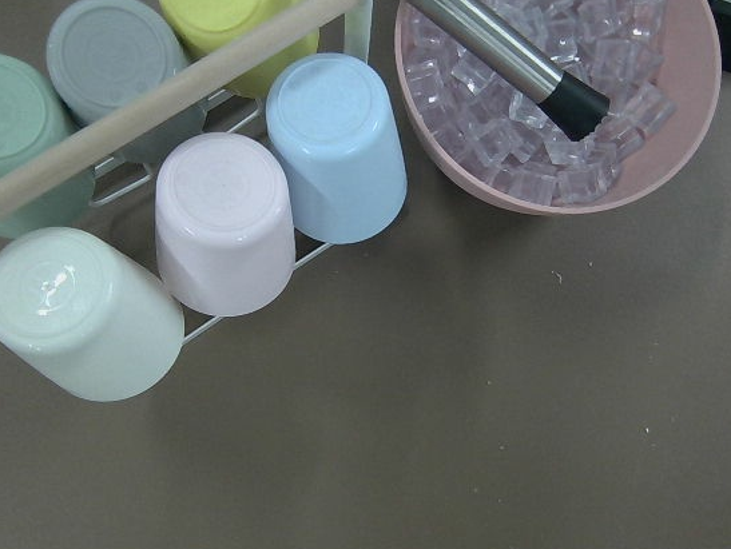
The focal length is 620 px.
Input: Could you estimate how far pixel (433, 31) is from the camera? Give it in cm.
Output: Pixel (433, 31) sits about 39.9 centimetres away.
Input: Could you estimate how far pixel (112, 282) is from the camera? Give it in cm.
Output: Pixel (112, 282) sits about 26.6 centimetres away.
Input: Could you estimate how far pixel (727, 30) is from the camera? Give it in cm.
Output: Pixel (727, 30) sits about 44.5 centimetres away.
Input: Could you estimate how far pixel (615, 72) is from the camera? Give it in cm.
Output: Pixel (615, 72) sits about 40.5 centimetres away.
